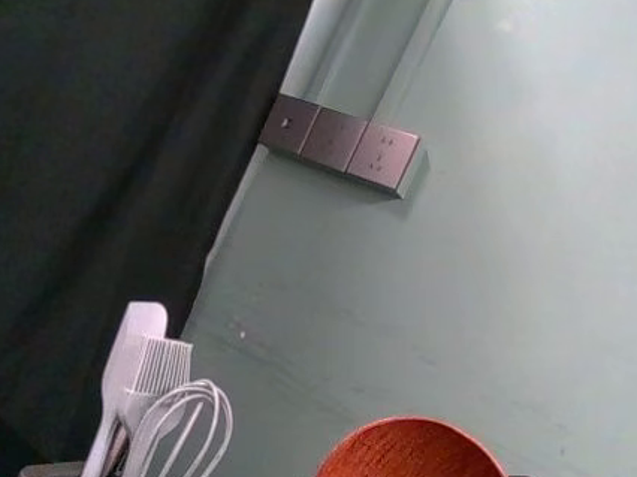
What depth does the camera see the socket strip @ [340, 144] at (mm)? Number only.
897
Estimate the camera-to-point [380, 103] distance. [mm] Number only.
935
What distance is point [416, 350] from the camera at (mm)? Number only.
802
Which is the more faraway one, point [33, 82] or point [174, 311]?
point [174, 311]
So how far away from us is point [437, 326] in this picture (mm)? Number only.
797
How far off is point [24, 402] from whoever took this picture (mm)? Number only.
900
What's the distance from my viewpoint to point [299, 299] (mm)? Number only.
904
